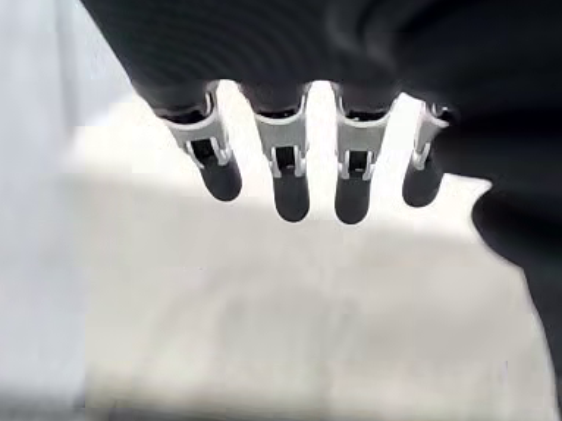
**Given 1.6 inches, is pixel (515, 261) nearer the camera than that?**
No

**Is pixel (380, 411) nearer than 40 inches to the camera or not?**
Yes

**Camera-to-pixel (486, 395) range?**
17.0 inches

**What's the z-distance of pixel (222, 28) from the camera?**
2.7 inches

